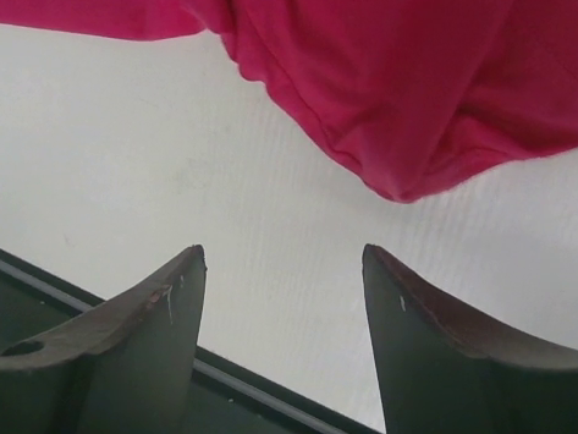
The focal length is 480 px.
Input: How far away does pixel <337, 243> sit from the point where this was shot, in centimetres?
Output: 26.2 centimetres
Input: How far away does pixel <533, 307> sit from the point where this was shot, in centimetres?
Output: 23.1 centimetres
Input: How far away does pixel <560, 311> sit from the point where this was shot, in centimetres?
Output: 22.7 centimetres
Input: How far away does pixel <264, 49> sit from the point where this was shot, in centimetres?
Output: 21.7 centimetres
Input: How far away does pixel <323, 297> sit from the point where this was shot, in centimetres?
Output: 28.3 centimetres
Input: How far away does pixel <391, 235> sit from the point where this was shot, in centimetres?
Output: 24.6 centimetres
